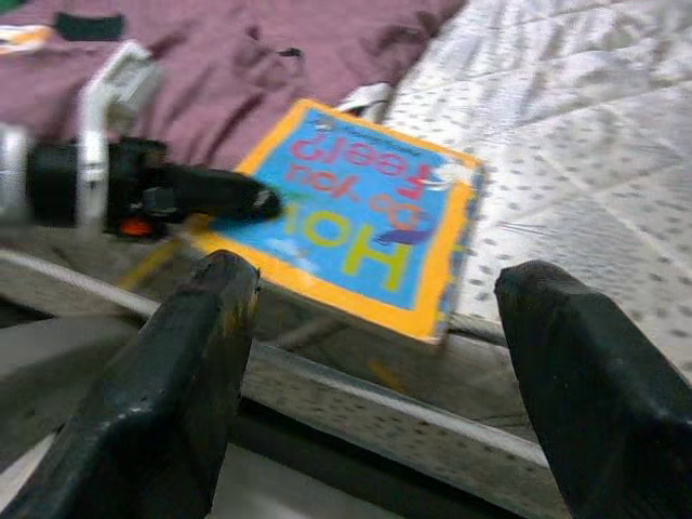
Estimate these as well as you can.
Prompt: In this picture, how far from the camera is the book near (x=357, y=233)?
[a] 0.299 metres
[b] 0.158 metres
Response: a

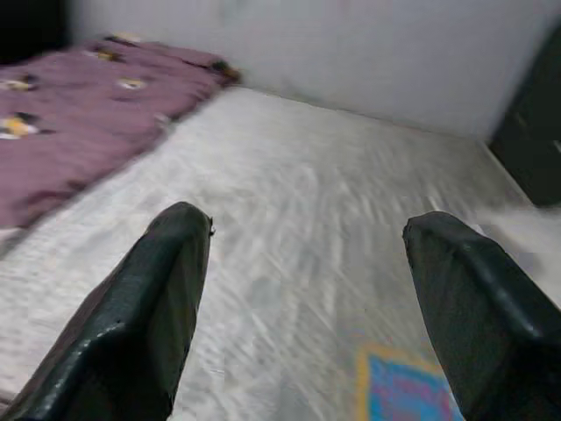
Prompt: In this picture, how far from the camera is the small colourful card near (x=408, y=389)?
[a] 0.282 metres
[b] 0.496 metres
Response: b

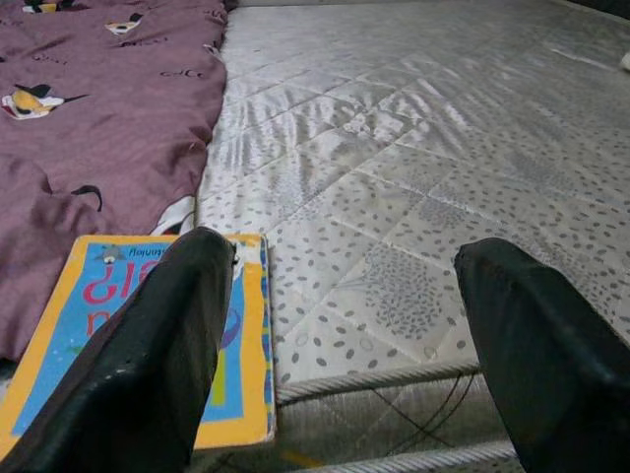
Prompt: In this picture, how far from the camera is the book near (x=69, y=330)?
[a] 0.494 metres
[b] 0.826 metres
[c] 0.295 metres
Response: c

